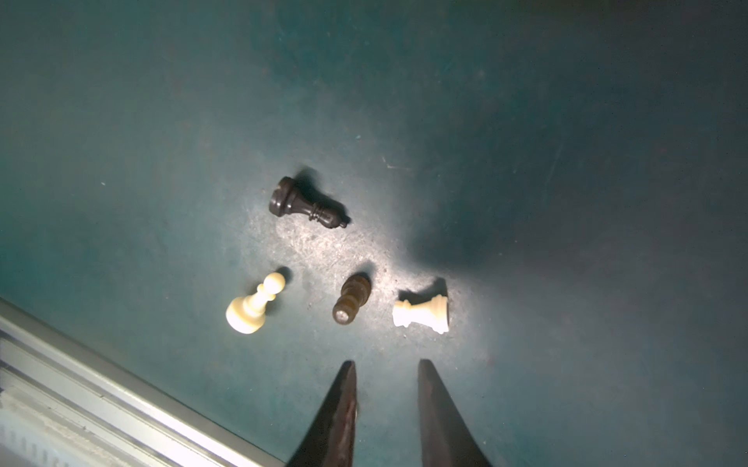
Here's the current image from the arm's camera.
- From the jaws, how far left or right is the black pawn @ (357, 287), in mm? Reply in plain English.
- To be in line with the black pawn @ (357, 287), the fingertips should slide 13 mm to the left.
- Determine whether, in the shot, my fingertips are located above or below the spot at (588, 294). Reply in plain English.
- The fingertips appear below the spot at (588, 294) in the shot.
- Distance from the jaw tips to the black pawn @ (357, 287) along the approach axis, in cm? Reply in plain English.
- In the gripper's forward direction, the gap from the tips to the black pawn @ (357, 287) measures 5.1 cm.
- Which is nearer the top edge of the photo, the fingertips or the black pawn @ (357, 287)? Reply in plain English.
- The black pawn @ (357, 287) is closer to the top edge than the fingertips.
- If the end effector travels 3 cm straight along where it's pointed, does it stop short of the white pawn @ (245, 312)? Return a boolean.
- true
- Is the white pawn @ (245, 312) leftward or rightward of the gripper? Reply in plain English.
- Horizontally, the white pawn @ (245, 312) is offset from the gripper to the left.
